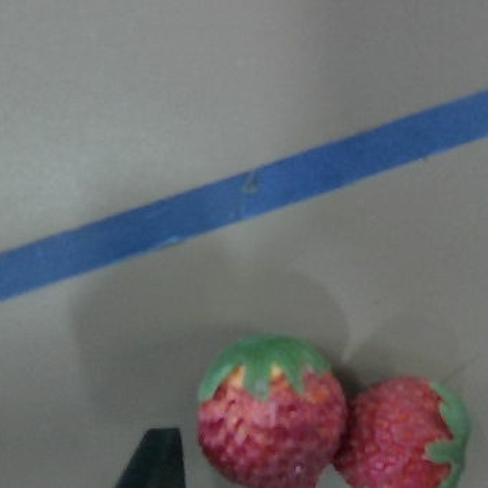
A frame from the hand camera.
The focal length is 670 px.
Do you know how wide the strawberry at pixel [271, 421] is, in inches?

1.2 inches

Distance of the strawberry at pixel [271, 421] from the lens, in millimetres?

134 millimetres

